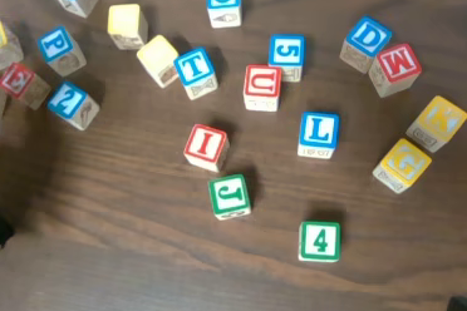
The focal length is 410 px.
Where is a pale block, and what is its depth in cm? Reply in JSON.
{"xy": [157, 54], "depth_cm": 37.3}
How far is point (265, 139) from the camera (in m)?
0.376
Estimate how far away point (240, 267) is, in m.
0.356
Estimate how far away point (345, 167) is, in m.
0.362
